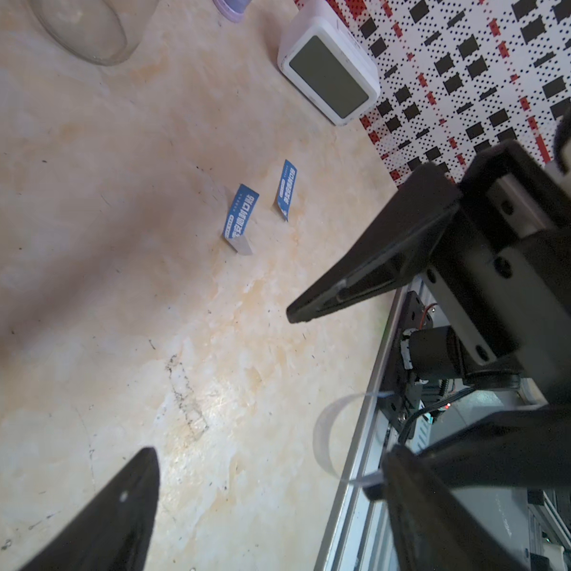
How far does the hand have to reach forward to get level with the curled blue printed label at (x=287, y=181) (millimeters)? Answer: 315mm more.
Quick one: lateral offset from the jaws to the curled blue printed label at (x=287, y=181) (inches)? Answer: From here, 0.7in right.
